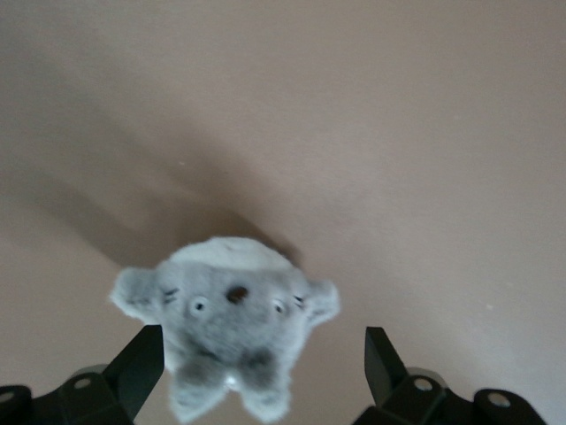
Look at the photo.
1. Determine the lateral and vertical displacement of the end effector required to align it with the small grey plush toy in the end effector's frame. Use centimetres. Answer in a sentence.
Translate 1.3 centimeters to the left and 1.7 centimeters up.
